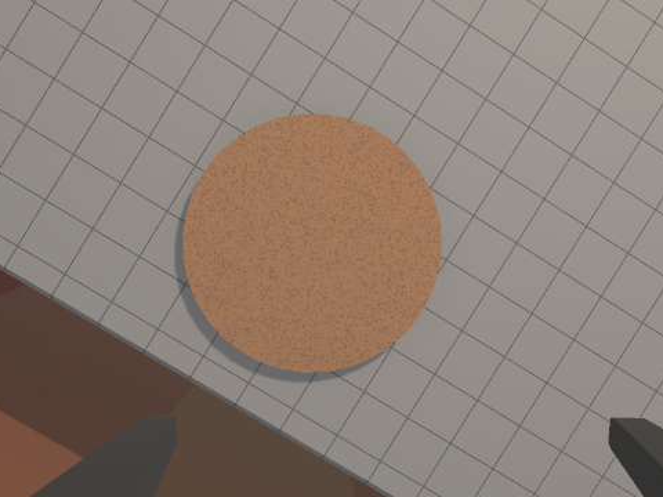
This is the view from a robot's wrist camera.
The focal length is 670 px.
depth of the coaster at [311, 243]
A) 0.225 meters
B) 0.383 meters
A)
What's the length of the vector from the spot at pixel [311, 247] to the spot at pixel [37, 24]?
A) 0.116 meters
B) 0.077 meters
A)
What's the depth to the spot at pixel [216, 82]?
A) 0.326 meters
B) 0.224 meters
B)
From this vantage point, how far off is the spot at pixel [580, 4]?
A) 0.231 meters
B) 0.141 meters
A)
What is the distance between the coaster at [311, 243] and the spot at pixel [586, 44], measured point to point?
A) 0.235 meters
B) 0.117 meters
B)
